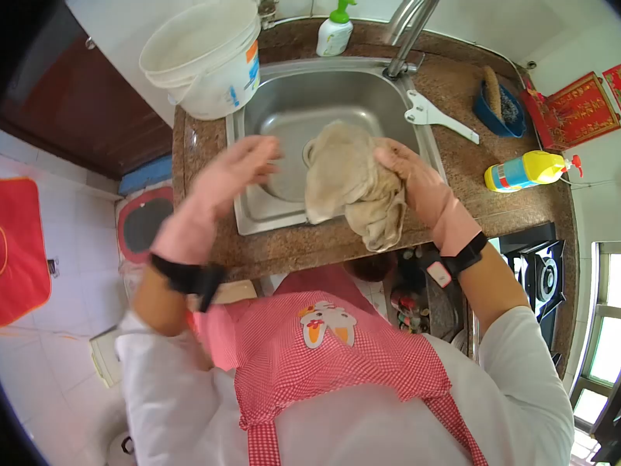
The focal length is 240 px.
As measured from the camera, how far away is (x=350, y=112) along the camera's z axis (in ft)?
1.983

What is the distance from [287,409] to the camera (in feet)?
0.493

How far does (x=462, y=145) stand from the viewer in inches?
18.63

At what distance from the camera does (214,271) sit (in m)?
0.303

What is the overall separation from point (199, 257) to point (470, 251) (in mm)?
351

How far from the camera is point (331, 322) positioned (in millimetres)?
241

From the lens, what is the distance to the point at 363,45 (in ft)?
1.549

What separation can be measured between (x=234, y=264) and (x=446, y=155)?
0.519 m

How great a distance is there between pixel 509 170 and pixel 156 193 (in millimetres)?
1574

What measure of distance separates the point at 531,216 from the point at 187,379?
0.872 m

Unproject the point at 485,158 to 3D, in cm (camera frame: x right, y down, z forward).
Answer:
(45.1, -20.6, 47.7)

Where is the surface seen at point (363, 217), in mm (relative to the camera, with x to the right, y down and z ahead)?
(72, -21, 323)

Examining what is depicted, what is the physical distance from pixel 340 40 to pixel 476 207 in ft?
1.694

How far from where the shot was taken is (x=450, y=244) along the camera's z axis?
0.275m

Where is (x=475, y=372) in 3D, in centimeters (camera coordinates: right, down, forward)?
(16.6, 14.3, 16.7)

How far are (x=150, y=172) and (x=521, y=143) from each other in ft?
5.938

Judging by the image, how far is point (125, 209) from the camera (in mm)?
1180

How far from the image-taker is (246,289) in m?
1.030
